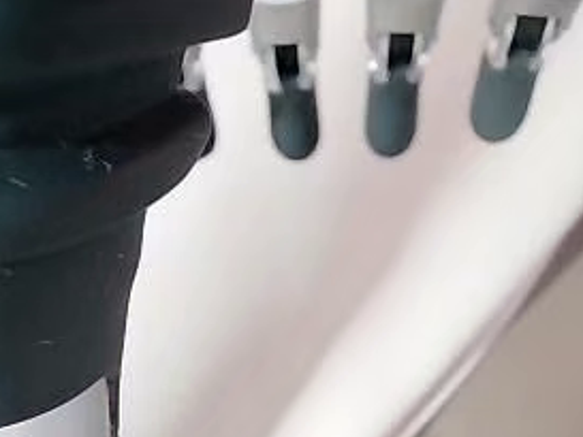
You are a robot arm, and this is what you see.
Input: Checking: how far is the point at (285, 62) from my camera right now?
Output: ~170 millimetres
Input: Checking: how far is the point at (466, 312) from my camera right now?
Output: ~345 millimetres
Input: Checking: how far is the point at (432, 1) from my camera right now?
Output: ~167 millimetres
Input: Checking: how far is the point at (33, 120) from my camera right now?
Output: ~50 millimetres
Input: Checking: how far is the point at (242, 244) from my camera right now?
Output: ~276 millimetres
